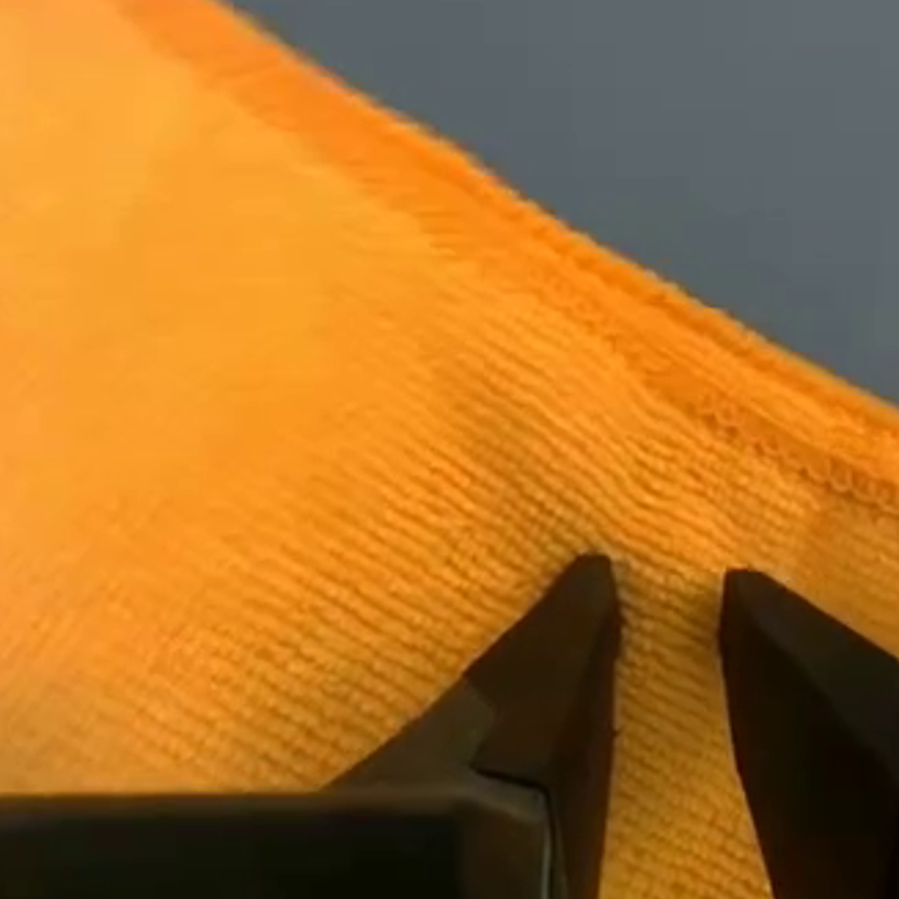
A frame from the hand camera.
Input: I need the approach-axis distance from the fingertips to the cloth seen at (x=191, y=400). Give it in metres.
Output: Still 0.007 m.
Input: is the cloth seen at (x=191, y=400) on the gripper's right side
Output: no
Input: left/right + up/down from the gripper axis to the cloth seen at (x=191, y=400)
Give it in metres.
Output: It's 0.058 m to the left and 0.025 m up.
